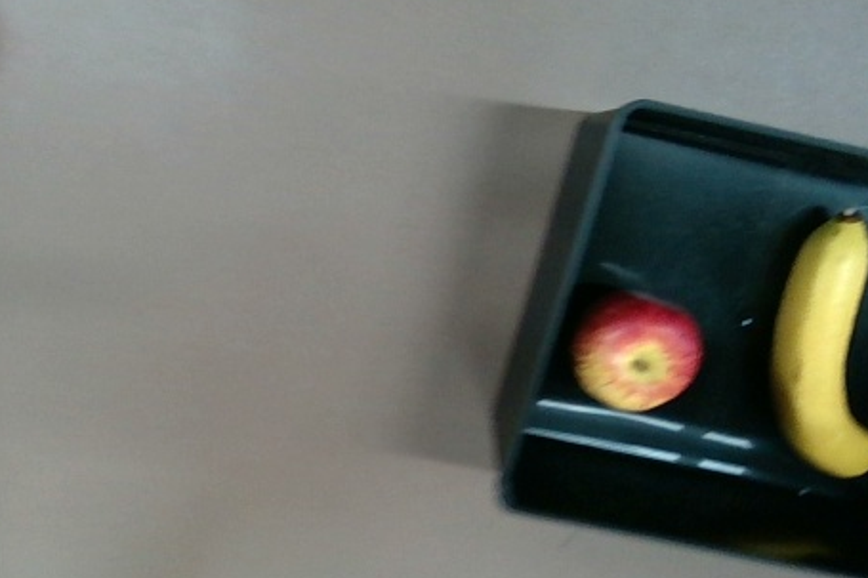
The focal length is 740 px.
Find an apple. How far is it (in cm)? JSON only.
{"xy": [638, 351], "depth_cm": 44.5}
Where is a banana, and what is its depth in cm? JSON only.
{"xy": [828, 348], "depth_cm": 46.2}
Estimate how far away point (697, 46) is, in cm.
44.5
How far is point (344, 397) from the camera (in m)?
0.535
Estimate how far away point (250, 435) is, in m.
0.550
